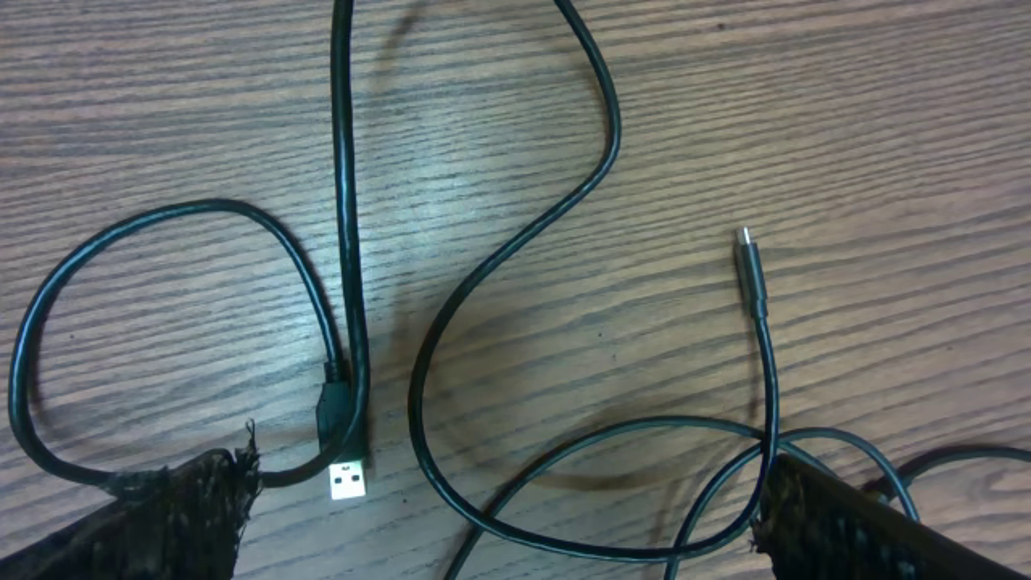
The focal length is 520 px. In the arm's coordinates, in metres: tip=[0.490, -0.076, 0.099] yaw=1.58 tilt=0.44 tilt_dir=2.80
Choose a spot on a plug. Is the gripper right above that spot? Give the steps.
Plug: at (334, 411)
Spot straight below the gripper: (467, 377)
Error right in the image ~ -0.047 m
Error up in the image ~ -0.010 m
Image right, in the arm's axes = (cos(yaw), sin(yaw)) = (cos(1.58), sin(1.58)) = (-0.009, 1.000)
Image up, in the arm's axes = (-sin(yaw), cos(yaw)) = (-1.000, -0.009)
Move = error right * image right + error up * image up = -0.047 * (-0.009, 1.000) + (-0.010) * (-1.000, -0.009) = (0.010, -0.047) m
New position = tip + move = (0.490, -0.076) + (0.010, -0.047) = (0.500, -0.123) m
Distance to move = sqrt(0.010**2 + (-0.047)**2) = 0.048 m
Lined up (within 0.02 m)? 0.048 >= 0.02, so no
